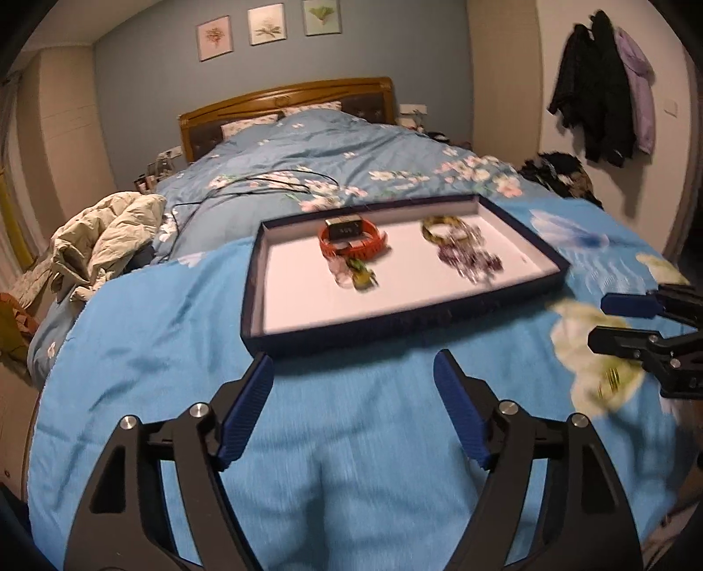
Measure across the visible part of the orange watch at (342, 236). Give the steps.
Actual span ≈ 7.5 cm
Edge pixels: (318, 234), (386, 240)
Apparent span = √((386 − 318)² + (240 − 234)²) = 68 px
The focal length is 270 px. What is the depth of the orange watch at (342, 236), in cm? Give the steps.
Distance = focal length × actual span / apparent span = 270 × 7.5 / 68 = 29.8 cm
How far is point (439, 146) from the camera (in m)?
1.014
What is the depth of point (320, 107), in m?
1.766
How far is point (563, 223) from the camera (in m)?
0.328
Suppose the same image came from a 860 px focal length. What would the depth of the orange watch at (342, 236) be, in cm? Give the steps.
Distance = focal length × actual span / apparent span = 860 × 7.5 / 68 = 94.9 cm
